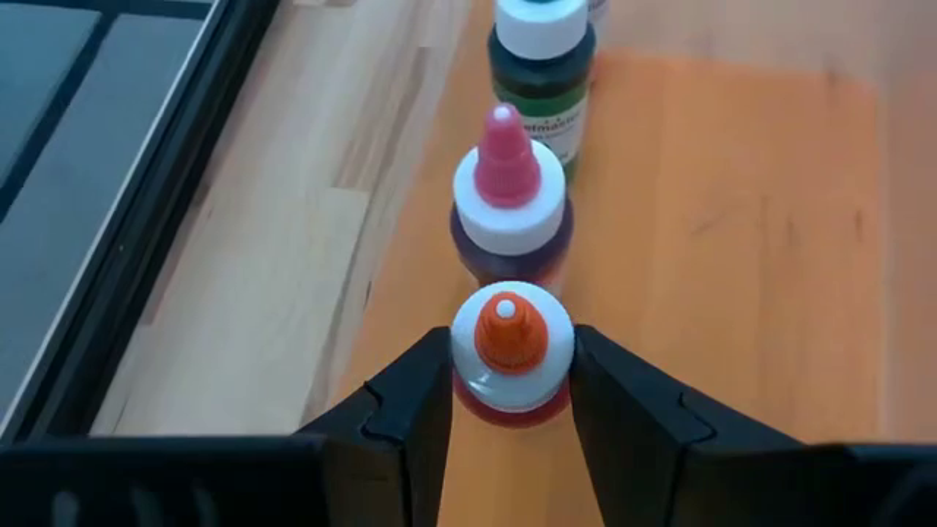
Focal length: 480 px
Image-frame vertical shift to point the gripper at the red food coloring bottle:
up
